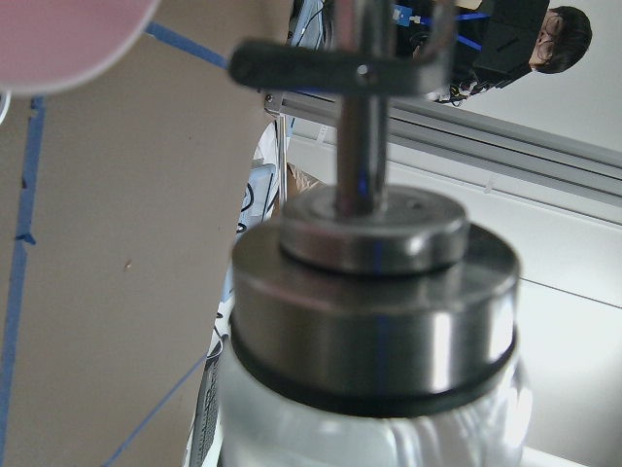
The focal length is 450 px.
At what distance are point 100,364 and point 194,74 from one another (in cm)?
25.3

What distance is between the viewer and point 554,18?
1.369 meters

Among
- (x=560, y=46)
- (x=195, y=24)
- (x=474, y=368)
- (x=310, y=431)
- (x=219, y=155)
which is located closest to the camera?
(x=310, y=431)

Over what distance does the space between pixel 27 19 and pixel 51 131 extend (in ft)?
0.620

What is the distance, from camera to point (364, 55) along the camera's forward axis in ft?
0.482

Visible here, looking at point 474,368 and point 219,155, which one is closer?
point 474,368

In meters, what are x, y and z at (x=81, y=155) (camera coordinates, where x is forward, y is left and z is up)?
(0.269, 0.138, 0.046)

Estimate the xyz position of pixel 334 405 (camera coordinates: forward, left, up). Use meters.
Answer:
(0.171, -0.009, -0.066)

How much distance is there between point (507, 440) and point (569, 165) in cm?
41.7

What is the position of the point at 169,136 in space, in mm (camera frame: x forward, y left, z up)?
(369, 117, 78)

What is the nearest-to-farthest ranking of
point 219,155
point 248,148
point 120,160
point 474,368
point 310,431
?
point 310,431
point 474,368
point 120,160
point 219,155
point 248,148

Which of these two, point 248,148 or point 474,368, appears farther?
point 248,148

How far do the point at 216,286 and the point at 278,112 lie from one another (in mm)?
254

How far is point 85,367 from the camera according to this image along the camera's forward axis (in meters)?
0.346

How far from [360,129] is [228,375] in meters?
0.124

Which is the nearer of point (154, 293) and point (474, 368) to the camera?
point (474, 368)

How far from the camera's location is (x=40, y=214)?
9.83 inches

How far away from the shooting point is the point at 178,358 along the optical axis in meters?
0.563

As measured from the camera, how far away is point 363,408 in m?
0.172

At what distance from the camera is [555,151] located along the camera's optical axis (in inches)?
20.96

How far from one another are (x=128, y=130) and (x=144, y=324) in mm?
201

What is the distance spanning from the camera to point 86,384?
0.357 metres

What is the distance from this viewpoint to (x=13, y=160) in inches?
8.66
